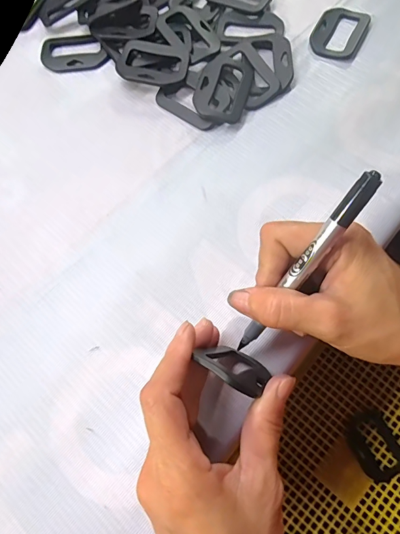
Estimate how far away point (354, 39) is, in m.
0.335
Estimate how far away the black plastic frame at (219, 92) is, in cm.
31.6
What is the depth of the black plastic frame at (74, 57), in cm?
34.5
